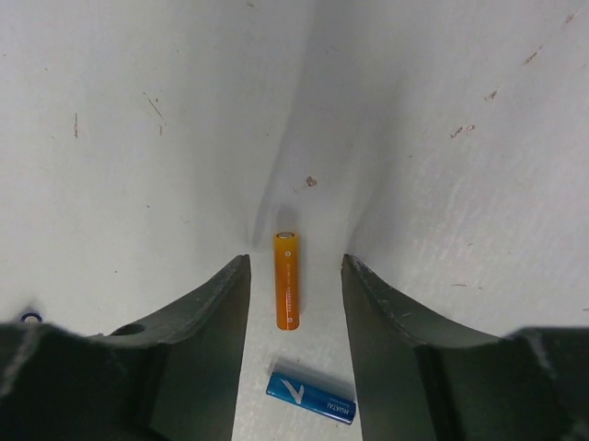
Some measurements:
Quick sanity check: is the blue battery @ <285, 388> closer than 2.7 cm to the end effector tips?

No.

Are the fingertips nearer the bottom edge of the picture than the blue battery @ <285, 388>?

No.

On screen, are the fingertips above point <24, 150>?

No.

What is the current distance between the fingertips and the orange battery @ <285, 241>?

The separation between the fingertips and the orange battery @ <285, 241> measures 11 mm.

